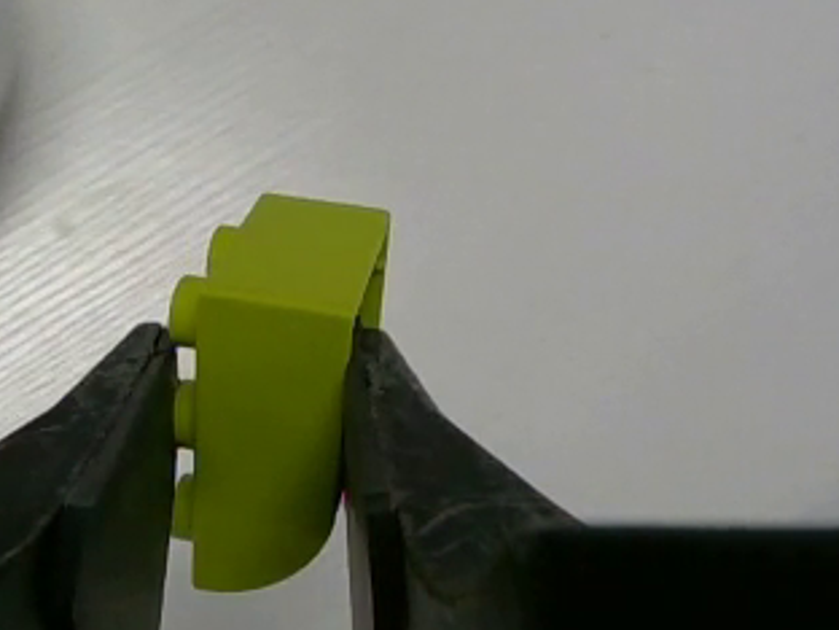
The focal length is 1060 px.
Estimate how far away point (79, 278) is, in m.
0.353
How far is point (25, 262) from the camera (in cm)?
35.1
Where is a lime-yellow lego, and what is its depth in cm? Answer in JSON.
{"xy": [294, 278], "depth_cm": 13.1}
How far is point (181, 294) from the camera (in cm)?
13.2
